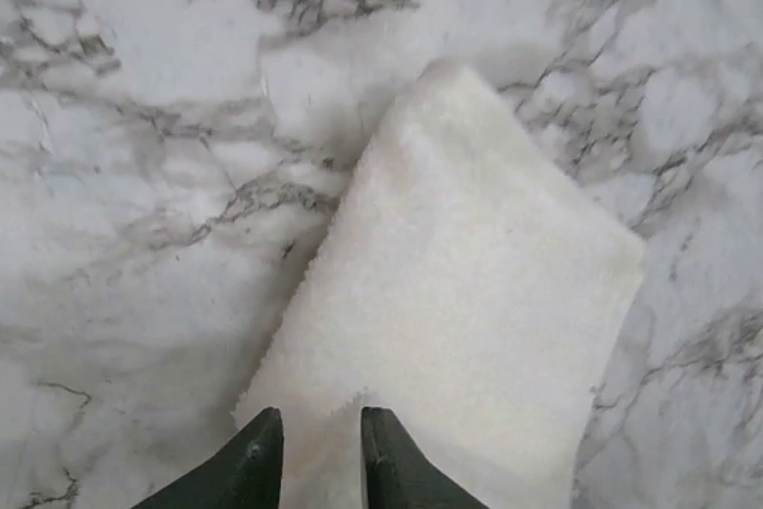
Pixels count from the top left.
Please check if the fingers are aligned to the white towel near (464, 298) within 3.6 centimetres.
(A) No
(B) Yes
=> A
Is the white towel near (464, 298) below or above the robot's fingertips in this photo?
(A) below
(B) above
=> B
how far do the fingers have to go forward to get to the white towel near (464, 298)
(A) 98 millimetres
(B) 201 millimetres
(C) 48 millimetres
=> A
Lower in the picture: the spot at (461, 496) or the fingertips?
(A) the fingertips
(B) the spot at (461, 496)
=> B
